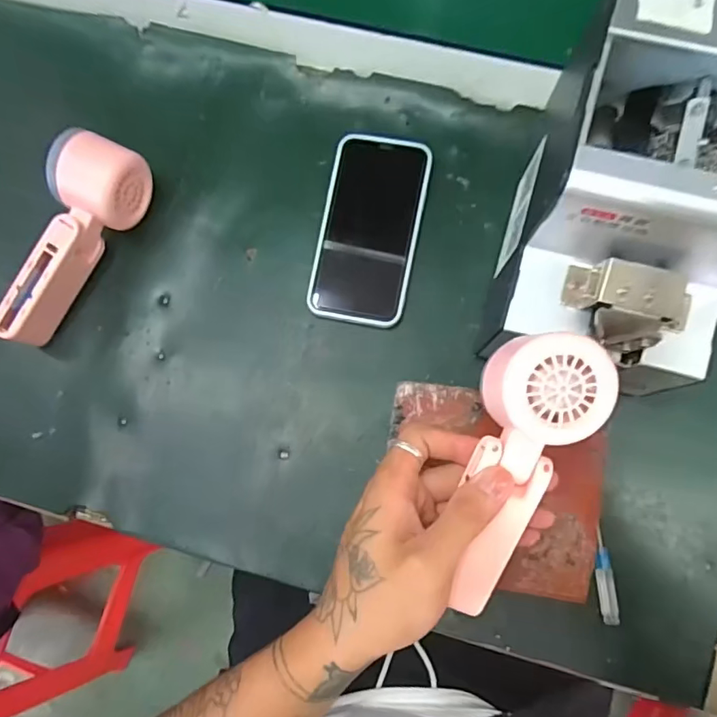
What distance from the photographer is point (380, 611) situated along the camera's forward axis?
24.9 cm

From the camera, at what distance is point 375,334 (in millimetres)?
407

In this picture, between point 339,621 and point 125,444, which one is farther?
point 125,444

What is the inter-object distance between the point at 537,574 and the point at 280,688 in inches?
7.09

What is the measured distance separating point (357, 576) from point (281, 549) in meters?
0.128

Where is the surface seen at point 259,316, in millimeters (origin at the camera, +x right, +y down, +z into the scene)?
(-80, -31, 413)

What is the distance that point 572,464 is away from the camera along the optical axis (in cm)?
34.5

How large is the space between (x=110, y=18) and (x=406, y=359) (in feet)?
1.210

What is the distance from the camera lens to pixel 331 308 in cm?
41.0

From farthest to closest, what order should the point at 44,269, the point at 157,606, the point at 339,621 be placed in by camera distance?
1. the point at 157,606
2. the point at 44,269
3. the point at 339,621

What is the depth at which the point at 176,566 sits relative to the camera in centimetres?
105.2

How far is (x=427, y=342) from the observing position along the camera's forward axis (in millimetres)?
409

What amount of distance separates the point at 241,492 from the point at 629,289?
0.287 m

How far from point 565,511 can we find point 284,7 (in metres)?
0.462

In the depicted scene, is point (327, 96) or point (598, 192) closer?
point (598, 192)

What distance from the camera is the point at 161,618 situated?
3.427 feet

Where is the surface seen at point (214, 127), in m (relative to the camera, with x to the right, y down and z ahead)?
(-0.120, -0.186, 0.449)

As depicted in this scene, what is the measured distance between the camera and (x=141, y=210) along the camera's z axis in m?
0.421

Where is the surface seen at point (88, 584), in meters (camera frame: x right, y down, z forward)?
(-0.573, 0.479, 1.006)

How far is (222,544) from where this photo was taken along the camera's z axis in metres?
0.359

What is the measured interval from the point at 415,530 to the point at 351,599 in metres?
0.050

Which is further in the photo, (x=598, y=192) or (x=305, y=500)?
(x=305, y=500)

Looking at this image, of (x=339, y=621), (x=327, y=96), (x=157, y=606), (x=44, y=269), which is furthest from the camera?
(x=157, y=606)
